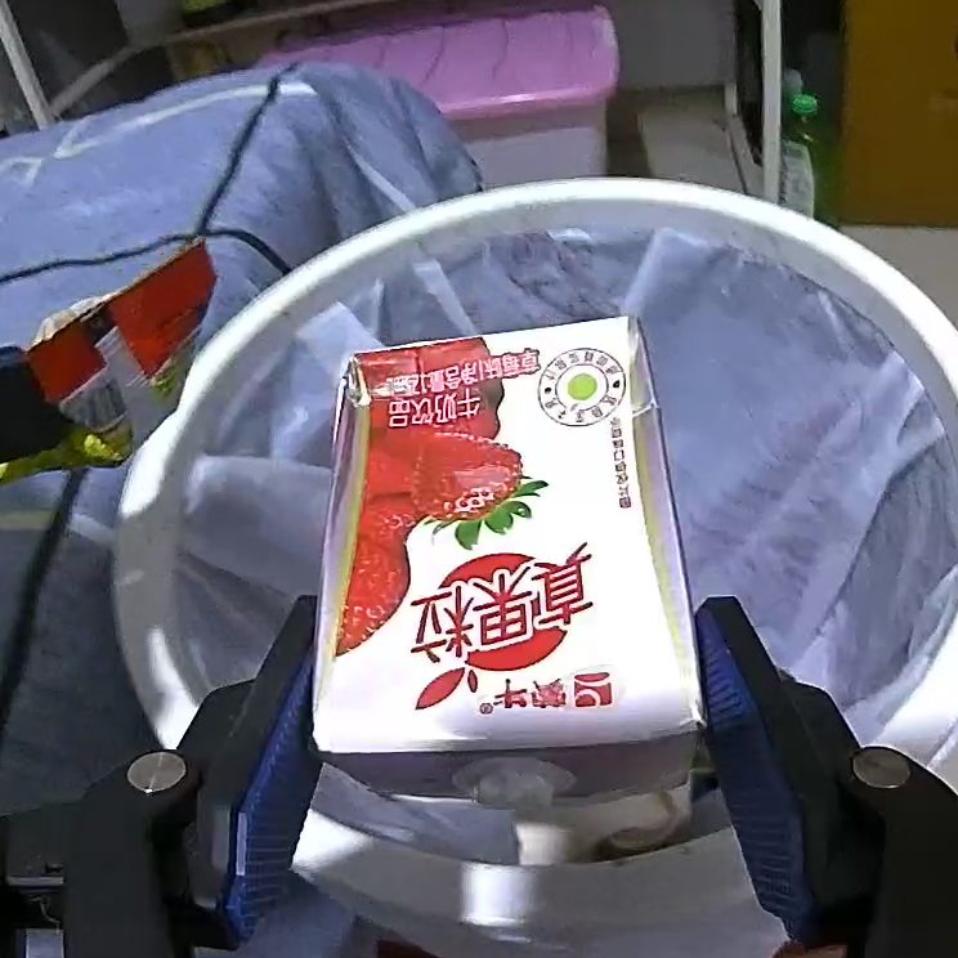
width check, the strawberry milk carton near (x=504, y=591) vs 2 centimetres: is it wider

Yep.

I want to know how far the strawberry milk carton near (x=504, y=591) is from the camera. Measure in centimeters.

Roughly 10.3 centimetres.

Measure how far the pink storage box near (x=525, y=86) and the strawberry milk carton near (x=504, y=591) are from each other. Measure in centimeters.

Roughly 84.7 centimetres.

